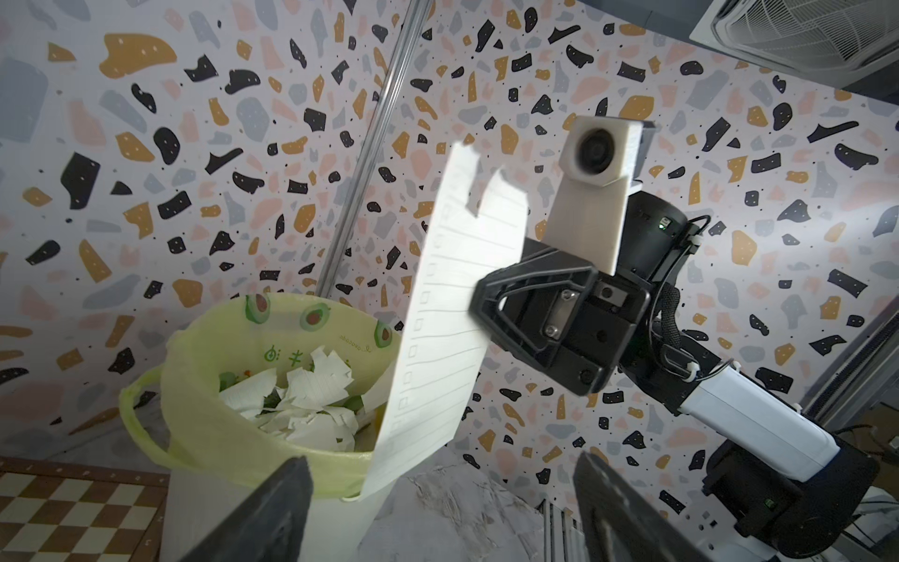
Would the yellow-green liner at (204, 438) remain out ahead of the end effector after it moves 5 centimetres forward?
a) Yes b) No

a

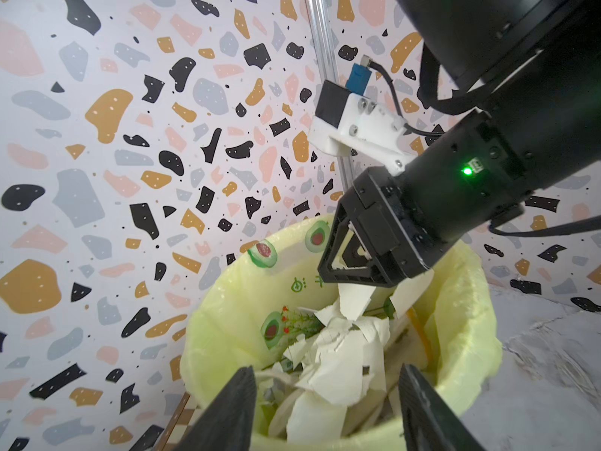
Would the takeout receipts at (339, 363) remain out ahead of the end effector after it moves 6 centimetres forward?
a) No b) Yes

b

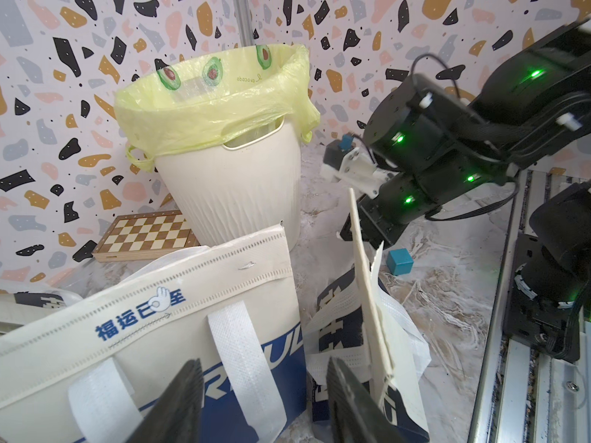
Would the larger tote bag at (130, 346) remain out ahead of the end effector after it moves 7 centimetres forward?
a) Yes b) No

b

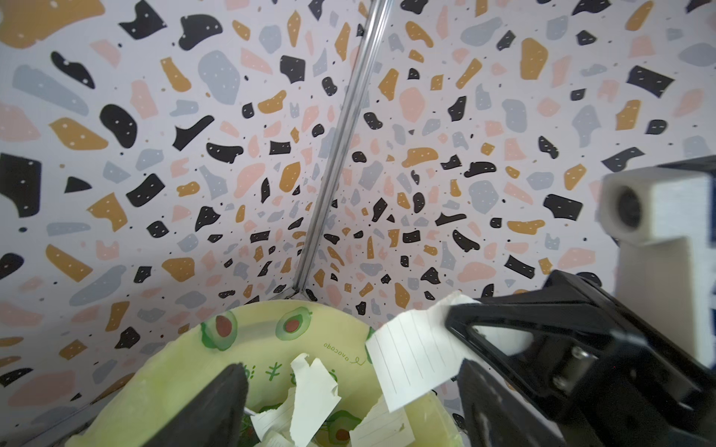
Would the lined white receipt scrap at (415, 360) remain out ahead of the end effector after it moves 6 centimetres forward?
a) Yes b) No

b

